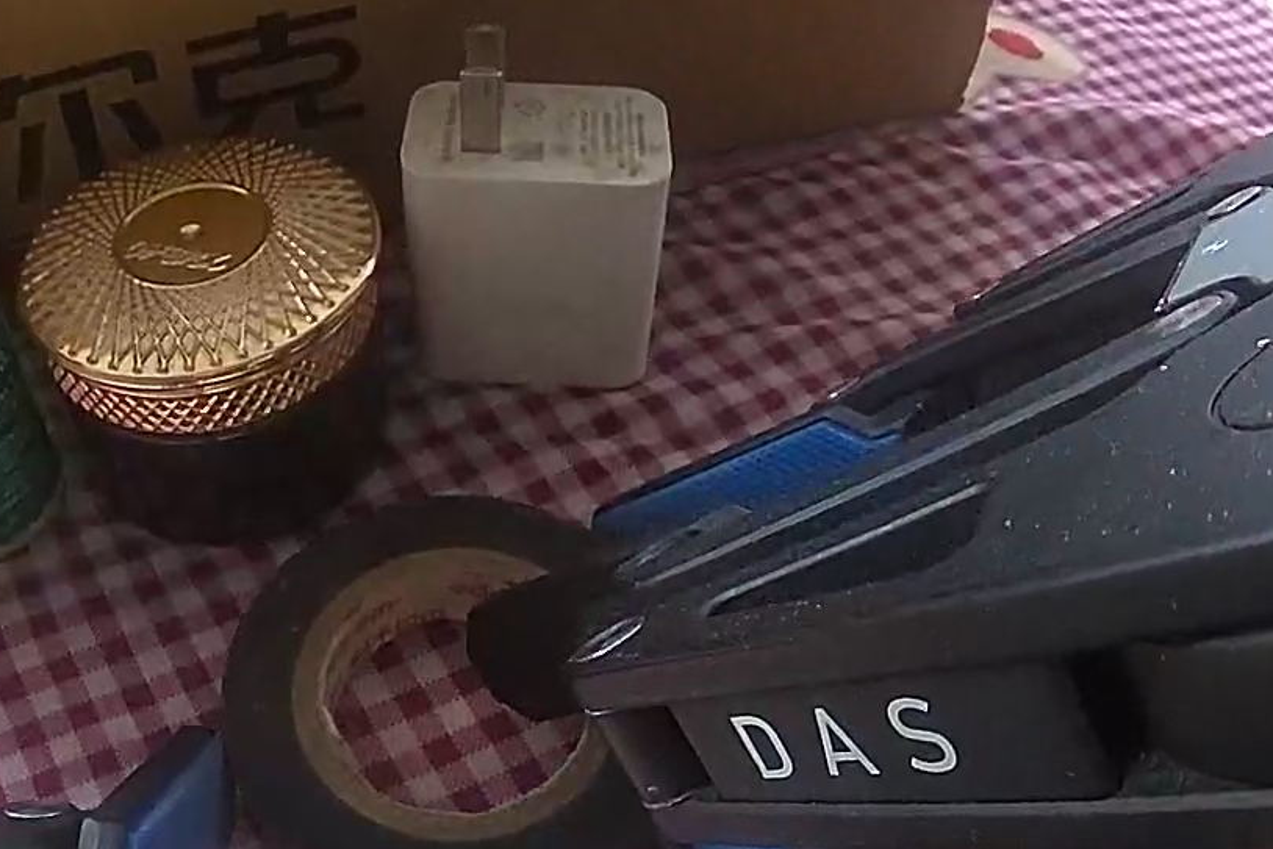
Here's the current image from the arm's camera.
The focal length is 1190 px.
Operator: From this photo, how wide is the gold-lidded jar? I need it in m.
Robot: Looks like 0.049 m.
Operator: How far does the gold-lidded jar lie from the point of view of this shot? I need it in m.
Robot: Somewhere near 0.161 m.
